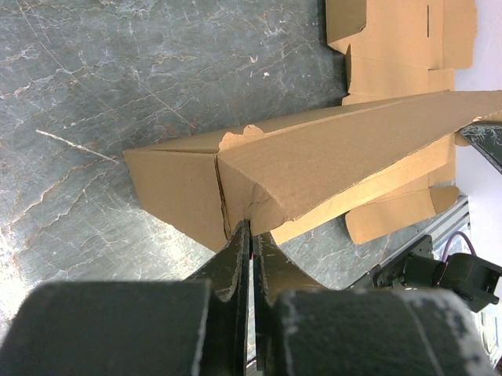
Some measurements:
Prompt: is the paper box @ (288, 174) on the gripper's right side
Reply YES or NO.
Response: YES

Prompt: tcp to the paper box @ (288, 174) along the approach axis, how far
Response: 1.2 centimetres

